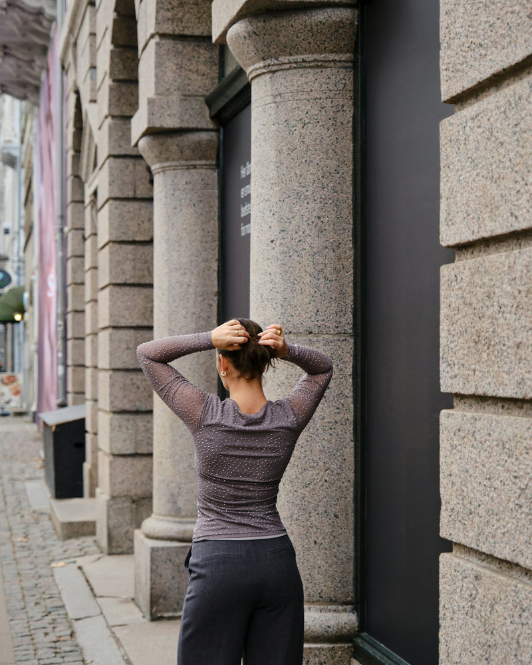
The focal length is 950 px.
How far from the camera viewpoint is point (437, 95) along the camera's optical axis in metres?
3.77

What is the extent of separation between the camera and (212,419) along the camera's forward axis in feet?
9.90

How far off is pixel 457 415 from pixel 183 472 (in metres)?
4.35

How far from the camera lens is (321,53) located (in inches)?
179

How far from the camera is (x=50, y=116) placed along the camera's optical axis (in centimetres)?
1919

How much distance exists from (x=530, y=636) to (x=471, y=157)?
1.37 meters

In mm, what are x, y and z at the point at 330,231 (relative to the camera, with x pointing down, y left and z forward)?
(-486, -308, 4543)

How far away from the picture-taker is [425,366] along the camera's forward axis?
387 cm

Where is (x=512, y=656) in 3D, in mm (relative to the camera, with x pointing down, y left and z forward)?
(898, -683, 2625)

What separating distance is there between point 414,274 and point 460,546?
4.51ft

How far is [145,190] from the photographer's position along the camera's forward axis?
9.04 m

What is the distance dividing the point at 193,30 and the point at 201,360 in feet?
7.86

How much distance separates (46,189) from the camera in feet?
65.8

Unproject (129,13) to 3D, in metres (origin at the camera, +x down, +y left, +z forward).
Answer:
(-2.96, 1.27, 8.80)

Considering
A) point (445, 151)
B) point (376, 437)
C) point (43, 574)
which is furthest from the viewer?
point (43, 574)

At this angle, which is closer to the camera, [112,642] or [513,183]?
[513,183]

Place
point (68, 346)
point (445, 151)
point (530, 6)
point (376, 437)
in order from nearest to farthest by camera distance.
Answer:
point (530, 6) < point (445, 151) < point (376, 437) < point (68, 346)

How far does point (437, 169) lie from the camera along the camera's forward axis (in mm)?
3783

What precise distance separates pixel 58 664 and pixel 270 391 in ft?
8.09

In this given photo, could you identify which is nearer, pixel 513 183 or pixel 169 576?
pixel 513 183

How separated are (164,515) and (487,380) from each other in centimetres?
473

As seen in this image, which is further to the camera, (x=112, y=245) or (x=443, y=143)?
(x=112, y=245)

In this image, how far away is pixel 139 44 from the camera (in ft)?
24.2
